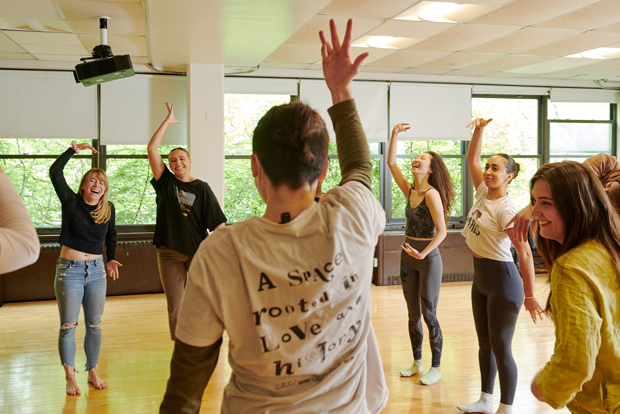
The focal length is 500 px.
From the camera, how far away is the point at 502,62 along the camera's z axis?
6.43 metres

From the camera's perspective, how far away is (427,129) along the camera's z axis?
7268 millimetres

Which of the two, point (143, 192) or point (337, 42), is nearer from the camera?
point (337, 42)

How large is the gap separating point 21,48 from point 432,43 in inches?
177

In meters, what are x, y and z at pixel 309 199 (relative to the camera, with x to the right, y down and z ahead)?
(0.00, -0.01, 1.00)

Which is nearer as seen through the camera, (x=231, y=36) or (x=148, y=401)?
(x=148, y=401)

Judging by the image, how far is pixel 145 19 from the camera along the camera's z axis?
4.43 metres

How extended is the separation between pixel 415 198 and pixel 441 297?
284 cm

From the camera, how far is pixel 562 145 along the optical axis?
787cm

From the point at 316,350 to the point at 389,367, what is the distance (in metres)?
2.93

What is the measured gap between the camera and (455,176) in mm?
7535

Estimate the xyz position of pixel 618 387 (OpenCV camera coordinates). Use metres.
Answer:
(0.76, 0.45, 1.23)

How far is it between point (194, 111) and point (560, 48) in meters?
4.30

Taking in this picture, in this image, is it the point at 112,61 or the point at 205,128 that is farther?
the point at 205,128

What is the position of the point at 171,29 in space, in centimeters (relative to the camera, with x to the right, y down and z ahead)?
(-123, -158, 445)

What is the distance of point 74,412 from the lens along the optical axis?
2.96m

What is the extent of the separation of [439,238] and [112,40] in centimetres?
392

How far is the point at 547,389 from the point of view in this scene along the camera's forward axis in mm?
1170

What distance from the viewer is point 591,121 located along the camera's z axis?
797cm

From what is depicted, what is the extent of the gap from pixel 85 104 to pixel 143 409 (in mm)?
4402

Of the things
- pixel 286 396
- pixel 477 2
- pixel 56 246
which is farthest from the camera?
pixel 56 246

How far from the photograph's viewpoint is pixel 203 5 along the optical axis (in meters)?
3.82

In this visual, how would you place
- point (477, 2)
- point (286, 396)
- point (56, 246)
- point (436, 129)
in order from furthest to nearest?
point (436, 129) → point (56, 246) → point (477, 2) → point (286, 396)
